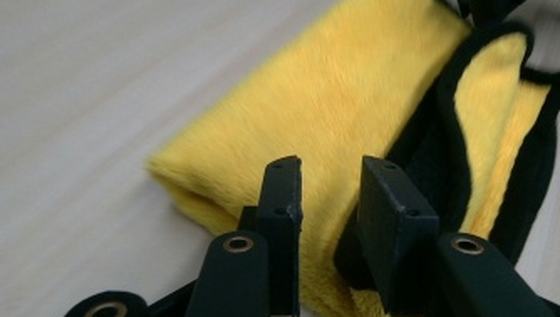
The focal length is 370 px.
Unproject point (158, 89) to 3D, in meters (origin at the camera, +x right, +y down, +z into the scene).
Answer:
(-0.062, -0.035, 0.189)

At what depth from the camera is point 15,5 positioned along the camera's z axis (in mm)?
213

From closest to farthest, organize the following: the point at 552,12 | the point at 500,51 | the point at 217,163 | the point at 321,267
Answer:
the point at 321,267, the point at 217,163, the point at 500,51, the point at 552,12

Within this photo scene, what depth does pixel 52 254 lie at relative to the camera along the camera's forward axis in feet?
0.46

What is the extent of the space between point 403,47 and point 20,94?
196 millimetres

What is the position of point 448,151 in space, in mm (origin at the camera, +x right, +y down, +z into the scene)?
(70, -3, 147)

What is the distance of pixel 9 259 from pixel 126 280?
0.142ft

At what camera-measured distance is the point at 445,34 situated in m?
0.21

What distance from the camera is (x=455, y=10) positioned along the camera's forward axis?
8.42 inches

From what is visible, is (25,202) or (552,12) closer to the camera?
(25,202)

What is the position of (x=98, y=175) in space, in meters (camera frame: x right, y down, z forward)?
(-0.078, 0.007, 0.160)

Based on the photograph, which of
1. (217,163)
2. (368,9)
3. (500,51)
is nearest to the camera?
(217,163)

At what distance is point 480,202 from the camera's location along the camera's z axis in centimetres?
15.5

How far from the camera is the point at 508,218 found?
162mm

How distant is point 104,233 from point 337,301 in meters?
0.09

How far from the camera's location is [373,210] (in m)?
0.09

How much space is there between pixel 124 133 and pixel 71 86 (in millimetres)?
41

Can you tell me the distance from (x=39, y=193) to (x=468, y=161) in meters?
0.17

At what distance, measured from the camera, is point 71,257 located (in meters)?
0.14

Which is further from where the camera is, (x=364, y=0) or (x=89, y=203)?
(x=364, y=0)

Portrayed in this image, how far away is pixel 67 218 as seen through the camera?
14.8 centimetres

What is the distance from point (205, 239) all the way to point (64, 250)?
52mm
